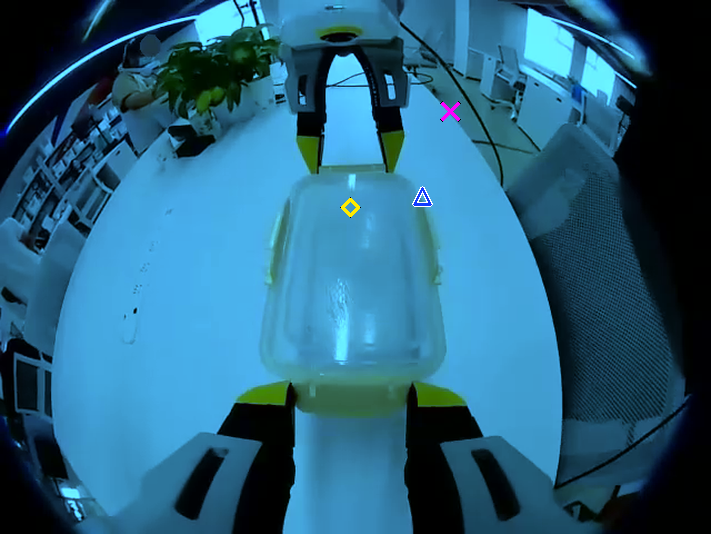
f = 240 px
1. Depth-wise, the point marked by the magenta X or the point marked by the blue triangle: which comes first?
the point marked by the blue triangle
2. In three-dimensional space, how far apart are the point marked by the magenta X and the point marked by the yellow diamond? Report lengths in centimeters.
~281.3 centimeters
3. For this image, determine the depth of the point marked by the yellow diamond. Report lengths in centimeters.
~18.9 centimeters
